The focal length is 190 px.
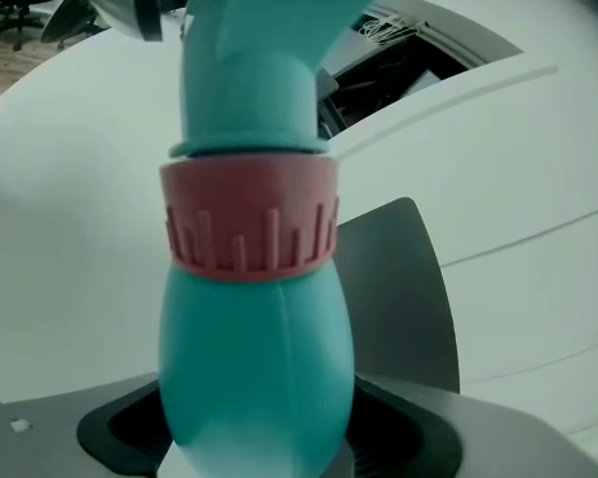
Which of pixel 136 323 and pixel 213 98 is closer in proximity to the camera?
pixel 213 98

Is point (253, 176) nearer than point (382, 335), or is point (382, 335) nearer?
point (253, 176)

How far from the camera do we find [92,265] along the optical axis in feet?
0.41

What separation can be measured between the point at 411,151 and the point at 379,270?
479 millimetres

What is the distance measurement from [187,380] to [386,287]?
1.001 ft

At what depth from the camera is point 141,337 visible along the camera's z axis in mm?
136

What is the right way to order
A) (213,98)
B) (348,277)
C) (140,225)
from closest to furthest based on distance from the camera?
(213,98) → (140,225) → (348,277)

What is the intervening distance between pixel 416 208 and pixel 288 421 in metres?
0.34

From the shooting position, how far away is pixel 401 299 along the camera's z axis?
0.28 meters

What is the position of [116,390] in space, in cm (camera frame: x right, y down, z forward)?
(-7.1, 5.9, 4.1)

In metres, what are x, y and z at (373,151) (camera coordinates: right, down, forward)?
(0.258, -0.298, 0.657)

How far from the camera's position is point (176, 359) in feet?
0.15

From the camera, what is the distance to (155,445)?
0.04 m

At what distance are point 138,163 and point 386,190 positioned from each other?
2.044ft

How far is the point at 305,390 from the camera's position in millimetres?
51

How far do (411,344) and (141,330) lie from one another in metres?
0.34

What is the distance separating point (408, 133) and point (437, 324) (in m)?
0.61

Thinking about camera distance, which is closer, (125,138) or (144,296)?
(144,296)

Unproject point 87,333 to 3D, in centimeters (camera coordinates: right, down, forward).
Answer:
(-18.6, 7.8, 9.6)

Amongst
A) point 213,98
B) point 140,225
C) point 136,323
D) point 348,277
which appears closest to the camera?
point 213,98

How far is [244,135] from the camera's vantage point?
0.04m

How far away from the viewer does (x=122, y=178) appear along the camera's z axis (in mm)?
180

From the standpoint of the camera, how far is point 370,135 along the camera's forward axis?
2.149 ft
